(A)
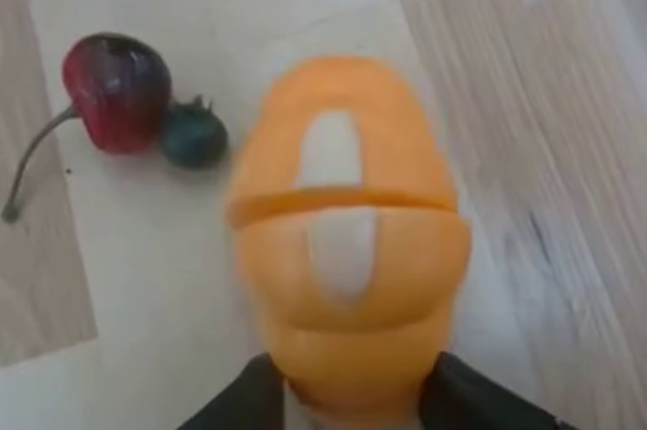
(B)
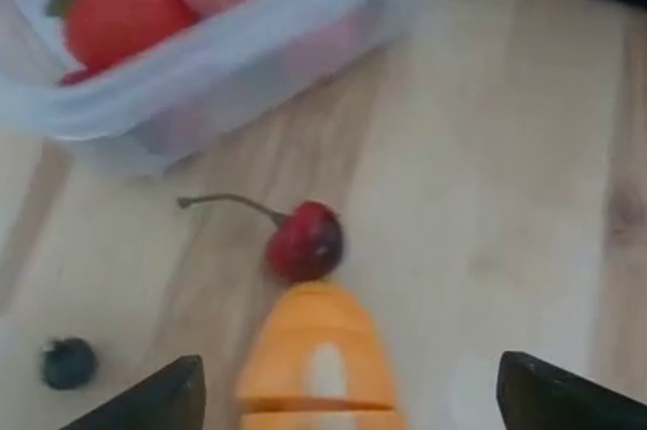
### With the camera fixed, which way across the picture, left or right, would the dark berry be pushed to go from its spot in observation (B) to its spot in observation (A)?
right

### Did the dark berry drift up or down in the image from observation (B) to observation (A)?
up

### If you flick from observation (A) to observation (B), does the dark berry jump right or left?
left

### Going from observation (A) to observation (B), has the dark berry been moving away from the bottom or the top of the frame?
the top

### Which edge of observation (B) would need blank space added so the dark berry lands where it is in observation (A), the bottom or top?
bottom

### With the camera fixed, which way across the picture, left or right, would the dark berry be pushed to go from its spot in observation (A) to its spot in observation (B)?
left

